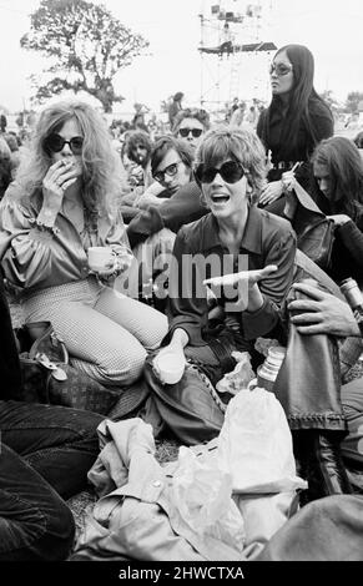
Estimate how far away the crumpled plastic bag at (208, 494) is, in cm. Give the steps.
Edge pixels: (180, 447), (240, 553)
Actual size ~ 36.5 cm
Apparent size = sqrt((240 - 180)**2 + (553 - 447)**2) = 122 px
Focal length ~ 590 px
Distance = focal length * actual size / apparent size = 590 * 36.5 / 122 = 176.5 cm
